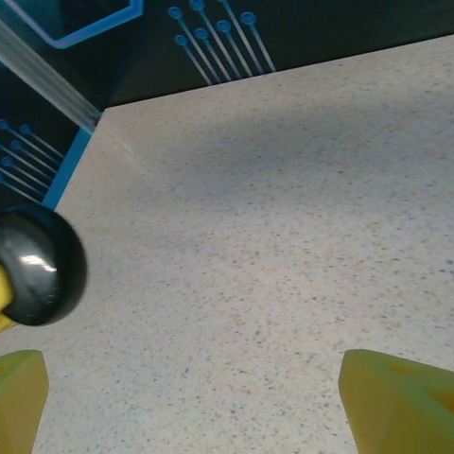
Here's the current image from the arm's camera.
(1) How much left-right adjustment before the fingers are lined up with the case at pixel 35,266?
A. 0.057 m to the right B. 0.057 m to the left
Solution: B
